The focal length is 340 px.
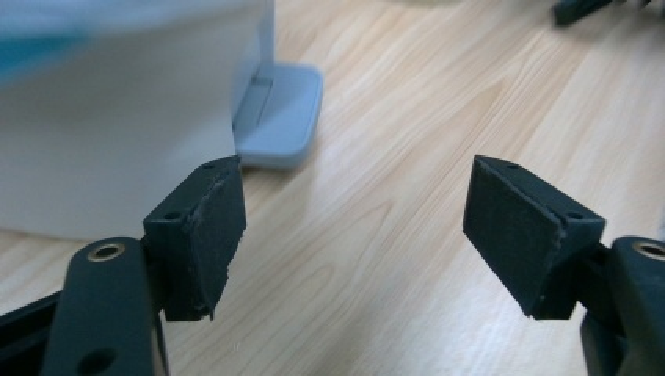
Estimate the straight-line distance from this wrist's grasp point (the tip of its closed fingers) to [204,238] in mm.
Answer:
48

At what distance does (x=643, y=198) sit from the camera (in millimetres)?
205

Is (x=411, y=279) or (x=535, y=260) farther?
(x=411, y=279)

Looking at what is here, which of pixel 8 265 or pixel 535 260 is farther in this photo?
pixel 8 265

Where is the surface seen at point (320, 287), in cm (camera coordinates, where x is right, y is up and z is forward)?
(-0.6, -4.6, 15.8)

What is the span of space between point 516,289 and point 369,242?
0.310 feet

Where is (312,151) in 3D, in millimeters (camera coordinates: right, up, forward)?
(-12, 22, 205)

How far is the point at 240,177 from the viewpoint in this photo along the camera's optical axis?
9.8 cm

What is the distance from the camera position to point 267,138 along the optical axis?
0.167 metres

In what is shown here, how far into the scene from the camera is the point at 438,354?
0.146 metres

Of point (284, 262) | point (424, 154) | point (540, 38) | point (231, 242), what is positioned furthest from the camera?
point (540, 38)

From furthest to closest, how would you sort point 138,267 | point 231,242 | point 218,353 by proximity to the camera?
point 218,353
point 231,242
point 138,267

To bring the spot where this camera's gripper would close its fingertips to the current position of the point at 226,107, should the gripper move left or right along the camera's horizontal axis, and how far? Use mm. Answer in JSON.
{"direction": "left", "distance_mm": 48}

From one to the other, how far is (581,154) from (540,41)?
5.33 inches

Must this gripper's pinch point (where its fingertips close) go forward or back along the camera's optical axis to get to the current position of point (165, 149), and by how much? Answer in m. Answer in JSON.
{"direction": "forward", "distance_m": 0.022}

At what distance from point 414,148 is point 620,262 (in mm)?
154

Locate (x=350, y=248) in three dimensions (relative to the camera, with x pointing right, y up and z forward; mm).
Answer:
(9, -30, 171)

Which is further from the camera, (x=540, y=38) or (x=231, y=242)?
(x=540, y=38)

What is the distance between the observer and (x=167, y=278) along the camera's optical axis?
0.074 m

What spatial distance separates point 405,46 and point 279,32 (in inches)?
4.00

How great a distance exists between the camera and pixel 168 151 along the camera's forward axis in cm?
13.0

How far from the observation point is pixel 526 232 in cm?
7.9

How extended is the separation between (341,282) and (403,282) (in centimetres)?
3.0

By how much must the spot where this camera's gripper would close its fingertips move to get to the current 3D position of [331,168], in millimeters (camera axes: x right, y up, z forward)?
(-5, 7, 91)

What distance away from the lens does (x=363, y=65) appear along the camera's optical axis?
0.255m

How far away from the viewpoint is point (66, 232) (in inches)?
6.04

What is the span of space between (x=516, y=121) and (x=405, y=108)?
79 mm
